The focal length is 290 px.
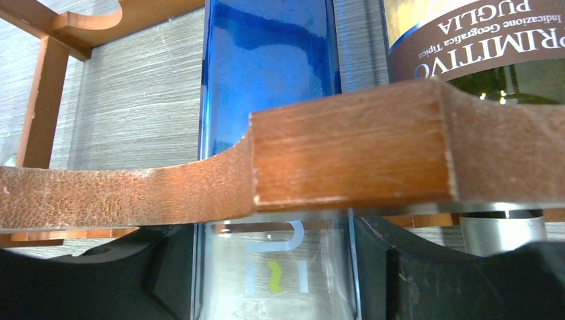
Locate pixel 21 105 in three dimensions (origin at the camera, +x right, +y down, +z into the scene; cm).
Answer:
(-32.9, -6.8, 35.7)

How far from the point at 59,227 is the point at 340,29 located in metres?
0.21

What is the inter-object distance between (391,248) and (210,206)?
0.04 metres

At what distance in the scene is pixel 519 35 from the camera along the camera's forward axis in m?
0.10

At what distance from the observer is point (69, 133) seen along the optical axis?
307mm

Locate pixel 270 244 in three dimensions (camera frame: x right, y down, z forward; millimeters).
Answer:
(-4, 31, 104)

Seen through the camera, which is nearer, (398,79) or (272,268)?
(272,268)

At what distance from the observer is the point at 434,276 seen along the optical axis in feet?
0.15

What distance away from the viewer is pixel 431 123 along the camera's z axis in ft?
0.11

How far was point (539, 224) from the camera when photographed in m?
0.11

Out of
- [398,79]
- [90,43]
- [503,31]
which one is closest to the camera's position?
[503,31]

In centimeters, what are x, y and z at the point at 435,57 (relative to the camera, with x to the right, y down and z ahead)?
(6.0, -4.0, 11.3)

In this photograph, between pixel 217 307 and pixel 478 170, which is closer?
pixel 478 170

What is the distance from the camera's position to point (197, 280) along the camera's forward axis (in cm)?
9.8

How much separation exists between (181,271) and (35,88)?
297 millimetres

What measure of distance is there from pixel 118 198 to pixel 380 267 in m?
0.07

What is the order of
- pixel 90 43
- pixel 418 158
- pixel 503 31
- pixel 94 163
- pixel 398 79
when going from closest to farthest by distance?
pixel 418 158 < pixel 503 31 < pixel 398 79 < pixel 94 163 < pixel 90 43

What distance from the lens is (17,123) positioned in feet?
1.15

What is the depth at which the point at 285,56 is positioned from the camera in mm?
120

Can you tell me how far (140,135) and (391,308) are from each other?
10.35 inches

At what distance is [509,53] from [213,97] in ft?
0.36

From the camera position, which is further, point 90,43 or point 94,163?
point 90,43

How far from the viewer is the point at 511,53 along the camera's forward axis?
0.10 m
